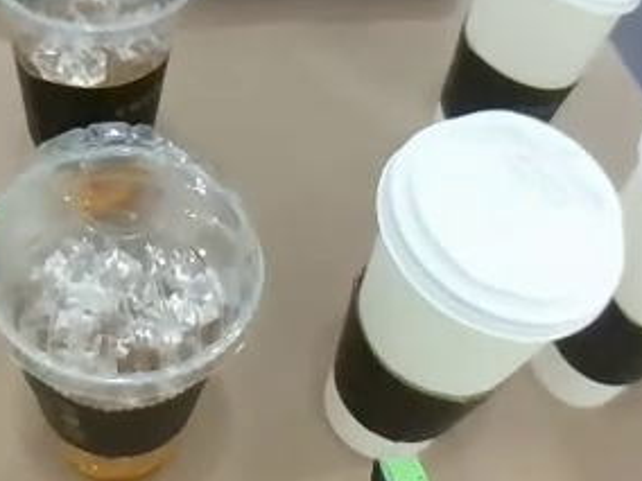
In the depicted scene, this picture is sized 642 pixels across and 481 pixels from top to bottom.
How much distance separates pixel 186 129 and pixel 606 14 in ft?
0.821

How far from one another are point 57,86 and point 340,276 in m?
0.185

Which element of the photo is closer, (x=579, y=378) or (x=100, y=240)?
(x=100, y=240)

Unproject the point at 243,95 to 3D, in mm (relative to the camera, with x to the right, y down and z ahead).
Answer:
(-48, -91, 510)

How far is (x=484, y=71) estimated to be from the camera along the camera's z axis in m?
0.446

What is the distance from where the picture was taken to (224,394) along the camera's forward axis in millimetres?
389

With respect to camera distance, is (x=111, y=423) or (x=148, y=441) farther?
(x=148, y=441)

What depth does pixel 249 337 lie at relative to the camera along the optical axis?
41.1 centimetres

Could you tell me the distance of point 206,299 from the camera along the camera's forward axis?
24.3cm

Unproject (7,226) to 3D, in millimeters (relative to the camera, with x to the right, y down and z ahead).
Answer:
(-94, -4, 235)

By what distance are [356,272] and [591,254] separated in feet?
0.644

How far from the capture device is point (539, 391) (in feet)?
1.410

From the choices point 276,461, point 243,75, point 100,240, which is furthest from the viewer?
point 243,75

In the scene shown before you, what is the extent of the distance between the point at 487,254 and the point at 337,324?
0.179 meters

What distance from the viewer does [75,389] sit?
0.231 m

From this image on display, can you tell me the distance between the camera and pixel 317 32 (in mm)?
562

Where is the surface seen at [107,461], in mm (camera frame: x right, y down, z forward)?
(-85, 90, 314)

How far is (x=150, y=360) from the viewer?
226mm

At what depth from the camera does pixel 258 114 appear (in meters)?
0.502

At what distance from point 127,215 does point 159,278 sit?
0.023m

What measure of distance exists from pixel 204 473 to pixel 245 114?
0.754 ft

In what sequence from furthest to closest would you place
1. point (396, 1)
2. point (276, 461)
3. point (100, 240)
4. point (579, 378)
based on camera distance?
point (396, 1) > point (579, 378) > point (276, 461) > point (100, 240)
